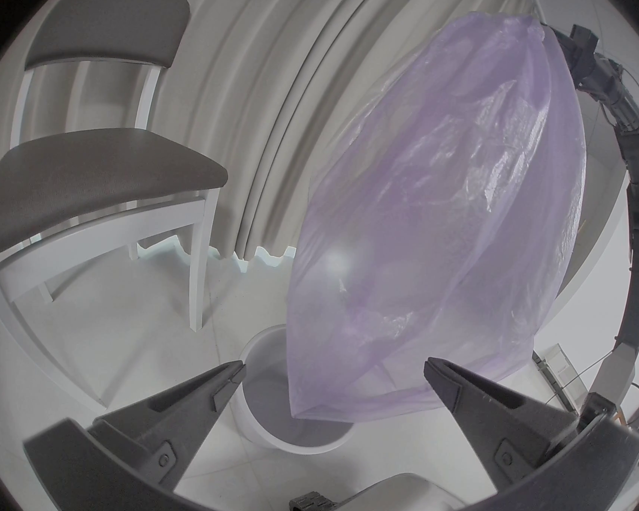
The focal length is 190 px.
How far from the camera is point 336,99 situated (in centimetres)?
57.4

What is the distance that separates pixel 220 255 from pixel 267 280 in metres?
0.221

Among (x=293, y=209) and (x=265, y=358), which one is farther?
(x=293, y=209)

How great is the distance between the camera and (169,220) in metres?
0.249

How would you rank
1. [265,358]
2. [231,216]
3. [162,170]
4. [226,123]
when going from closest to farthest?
[162,170] → [265,358] → [226,123] → [231,216]

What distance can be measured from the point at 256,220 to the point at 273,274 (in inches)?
10.52

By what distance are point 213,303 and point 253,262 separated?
0.297 meters

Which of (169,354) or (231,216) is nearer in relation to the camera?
(169,354)

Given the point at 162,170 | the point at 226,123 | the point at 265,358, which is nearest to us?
the point at 162,170

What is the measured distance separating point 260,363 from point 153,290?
45.5 centimetres

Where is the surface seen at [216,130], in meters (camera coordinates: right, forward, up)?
(-0.304, 0.481, 0.372)

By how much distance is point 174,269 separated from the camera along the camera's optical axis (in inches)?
24.98

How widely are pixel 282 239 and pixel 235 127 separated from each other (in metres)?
0.485

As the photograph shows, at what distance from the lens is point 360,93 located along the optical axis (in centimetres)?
56.8

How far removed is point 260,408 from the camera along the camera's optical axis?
388 millimetres

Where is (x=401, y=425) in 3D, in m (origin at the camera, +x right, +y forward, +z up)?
(0.267, 0.471, -0.562)

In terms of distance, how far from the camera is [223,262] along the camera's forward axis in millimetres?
782

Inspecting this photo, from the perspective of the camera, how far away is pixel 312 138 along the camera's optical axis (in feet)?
2.150

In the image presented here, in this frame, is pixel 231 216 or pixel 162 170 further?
pixel 231 216

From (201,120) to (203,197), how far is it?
15.07 inches

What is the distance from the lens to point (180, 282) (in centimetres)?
60.2

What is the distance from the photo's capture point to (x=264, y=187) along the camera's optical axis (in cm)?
64.4

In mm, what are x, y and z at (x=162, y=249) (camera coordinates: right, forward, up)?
(-636, 666, 32)
